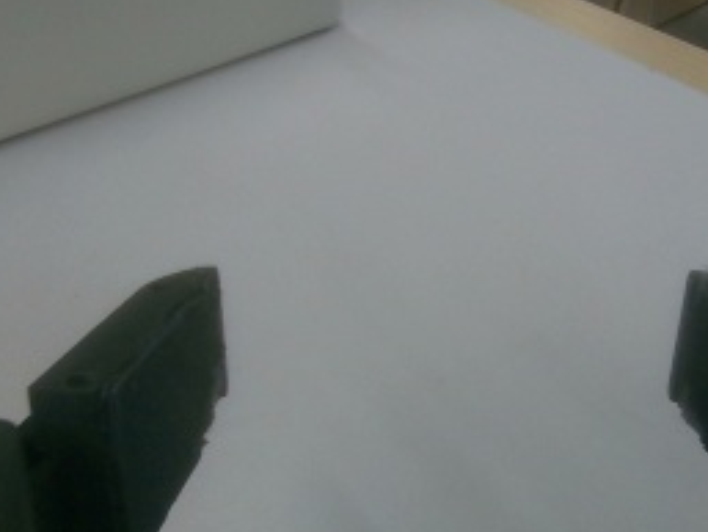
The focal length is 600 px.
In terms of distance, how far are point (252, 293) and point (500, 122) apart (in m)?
0.175

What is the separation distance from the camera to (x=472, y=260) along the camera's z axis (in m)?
0.264

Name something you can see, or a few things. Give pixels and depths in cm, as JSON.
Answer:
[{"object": "bin", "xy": [89, 23], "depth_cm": 32.1}]

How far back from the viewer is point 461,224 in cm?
28.0

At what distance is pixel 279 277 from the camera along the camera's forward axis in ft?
0.860

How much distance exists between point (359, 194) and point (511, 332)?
106 mm

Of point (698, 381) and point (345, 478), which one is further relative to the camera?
point (345, 478)

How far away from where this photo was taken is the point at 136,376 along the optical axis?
71 mm

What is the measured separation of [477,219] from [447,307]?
0.058m

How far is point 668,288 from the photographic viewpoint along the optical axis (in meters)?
0.248

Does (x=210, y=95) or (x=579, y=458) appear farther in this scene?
(x=210, y=95)

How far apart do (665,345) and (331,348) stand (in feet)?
0.431

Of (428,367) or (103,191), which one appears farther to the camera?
(103,191)

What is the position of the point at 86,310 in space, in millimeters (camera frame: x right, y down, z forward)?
(-110, 18, 254)

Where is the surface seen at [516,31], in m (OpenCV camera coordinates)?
(0.114, -0.164, 0.409)

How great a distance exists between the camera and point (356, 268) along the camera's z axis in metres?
0.263

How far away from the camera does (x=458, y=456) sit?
202 mm

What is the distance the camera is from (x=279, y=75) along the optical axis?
0.377 meters
